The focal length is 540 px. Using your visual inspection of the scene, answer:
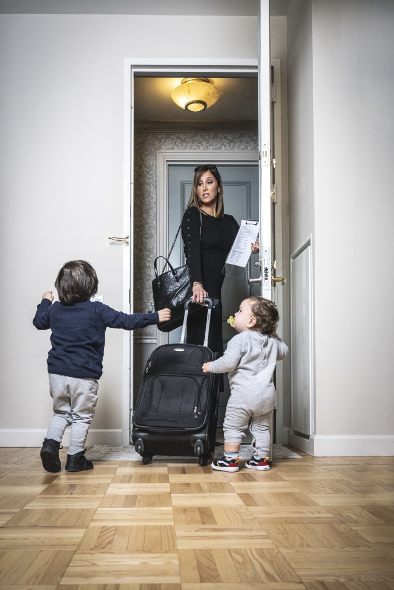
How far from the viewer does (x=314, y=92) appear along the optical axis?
2650mm

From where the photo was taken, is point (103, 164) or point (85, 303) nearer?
point (85, 303)

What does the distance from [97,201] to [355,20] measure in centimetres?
166

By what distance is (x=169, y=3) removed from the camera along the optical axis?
3.11 metres

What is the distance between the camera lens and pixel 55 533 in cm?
129

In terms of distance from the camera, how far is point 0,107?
3.13m

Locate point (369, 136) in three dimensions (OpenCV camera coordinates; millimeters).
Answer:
(856, -784, 2652)

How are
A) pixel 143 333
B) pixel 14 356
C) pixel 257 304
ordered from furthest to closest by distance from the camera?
pixel 143 333
pixel 14 356
pixel 257 304

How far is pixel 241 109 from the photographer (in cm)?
423

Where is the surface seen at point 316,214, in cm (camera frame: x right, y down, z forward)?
(58, -39, 260)

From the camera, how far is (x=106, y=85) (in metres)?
3.17

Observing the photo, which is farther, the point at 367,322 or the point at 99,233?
the point at 99,233

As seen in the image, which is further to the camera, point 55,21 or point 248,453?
point 55,21

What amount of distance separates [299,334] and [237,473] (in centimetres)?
99

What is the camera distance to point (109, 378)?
3020 millimetres

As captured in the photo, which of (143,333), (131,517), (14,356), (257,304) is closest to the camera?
(131,517)

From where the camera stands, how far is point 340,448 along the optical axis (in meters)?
2.49

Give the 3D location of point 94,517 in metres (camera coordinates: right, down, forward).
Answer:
(-0.27, 0.60, 1.44)

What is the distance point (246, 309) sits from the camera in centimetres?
232

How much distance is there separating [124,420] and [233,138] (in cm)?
253

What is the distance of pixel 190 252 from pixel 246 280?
1.44 m

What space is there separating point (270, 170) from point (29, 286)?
4.96ft

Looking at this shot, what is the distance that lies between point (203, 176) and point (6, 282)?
1.27m
